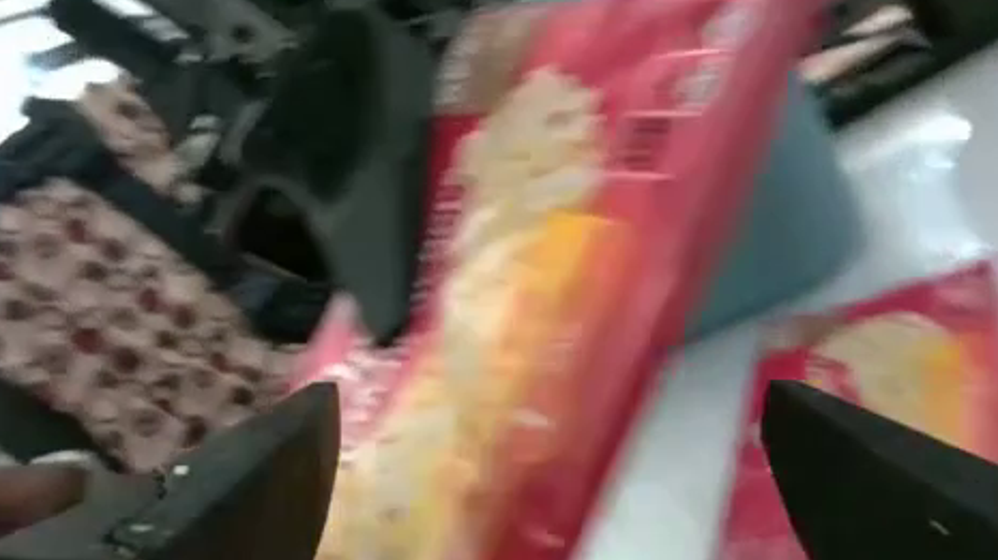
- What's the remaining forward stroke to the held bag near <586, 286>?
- 0.012 m
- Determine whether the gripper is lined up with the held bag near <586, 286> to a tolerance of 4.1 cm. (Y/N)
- Y
